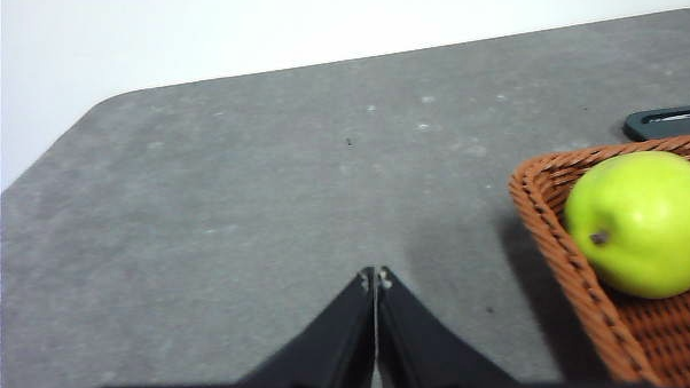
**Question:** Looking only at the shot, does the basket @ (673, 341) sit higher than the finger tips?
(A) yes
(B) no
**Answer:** (B) no

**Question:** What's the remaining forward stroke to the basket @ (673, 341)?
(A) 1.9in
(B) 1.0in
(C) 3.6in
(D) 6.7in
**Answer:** (C) 3.6in

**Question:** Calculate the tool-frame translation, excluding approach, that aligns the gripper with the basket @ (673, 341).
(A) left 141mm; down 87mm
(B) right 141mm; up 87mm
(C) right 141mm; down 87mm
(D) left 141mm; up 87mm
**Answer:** (C) right 141mm; down 87mm

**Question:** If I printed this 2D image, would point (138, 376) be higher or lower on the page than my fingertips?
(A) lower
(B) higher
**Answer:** (A) lower

